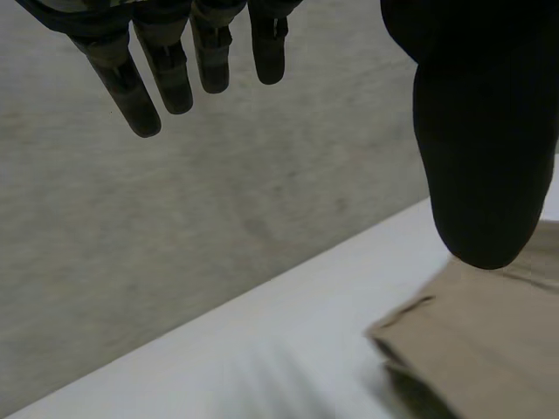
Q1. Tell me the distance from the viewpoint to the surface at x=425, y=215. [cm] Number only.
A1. 68.9

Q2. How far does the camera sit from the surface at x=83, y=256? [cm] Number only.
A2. 55.4

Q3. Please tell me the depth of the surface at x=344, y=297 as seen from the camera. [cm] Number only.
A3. 51.7

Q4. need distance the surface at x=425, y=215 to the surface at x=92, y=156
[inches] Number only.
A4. 24.4

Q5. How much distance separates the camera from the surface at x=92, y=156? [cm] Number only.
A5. 55.1

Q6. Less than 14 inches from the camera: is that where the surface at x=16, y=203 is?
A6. no

